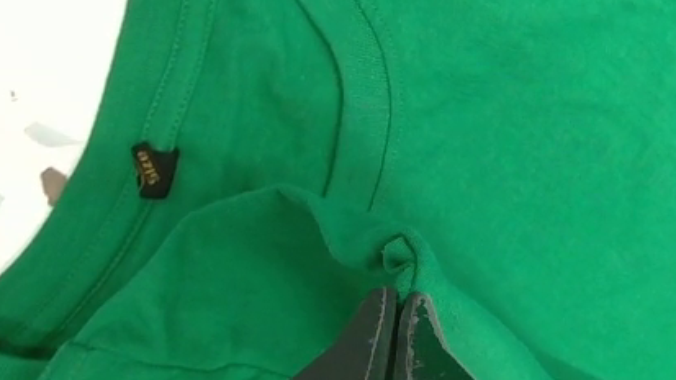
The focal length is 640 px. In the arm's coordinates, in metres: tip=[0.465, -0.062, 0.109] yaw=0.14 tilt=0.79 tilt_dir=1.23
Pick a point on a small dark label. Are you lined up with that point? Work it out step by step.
Small dark label: pixel (156, 167)
Spot straight below the gripper: (308, 235)
Offset right in the picture ≈ -0.047 m
Offset up in the picture ≈ 0.024 m
Picture right, in the arm's axes = (cos(yaw), sin(yaw)) = (cos(0.14), sin(0.14)) = (0.990, 0.140)
Picture up, in the arm's axes = (-sin(yaw), cos(yaw)) = (-0.140, 0.990)
Move = offset right * picture right + offset up * picture up = -0.047 * (0.990, 0.140) + 0.024 * (-0.140, 0.990) = (-0.050, 0.017) m
Goal = tip + move = (0.465, -0.062) + (-0.050, 0.017) = (0.415, -0.045) m
Distance to move = sqrt((-0.050)^2 + 0.017^2) = 0.053 m
Lined up (within 0.02 m)? 0.053 >= 0.02, so no
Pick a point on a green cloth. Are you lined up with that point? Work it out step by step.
Green cloth: pixel (480, 54)
Spot straight below the gripper: (308, 235)
Offset right in the picture ≈ 0.075 m
Offset up in the picture ≈ 0.063 m
Picture right, in the arm's axes = (cos(yaw), sin(yaw)) = (cos(0.14), sin(0.14)) = (0.990, 0.140)
Picture up, in the arm's axes = (-sin(yaw), cos(yaw)) = (-0.140, 0.990)
Move = offset right * picture right + offset up * picture up = 0.075 * (0.990, 0.140) + 0.063 * (-0.140, 0.990) = (0.065, 0.073) m
Goal = tip + move = (0.465, -0.062) + (0.065, 0.073) = (0.530, 0.011) m
Distance to move = sqrt(0.065^2 + 0.073^2) = 0.098 m
Lined up (within 0.02 m)? 0.098 >= 0.02, so no
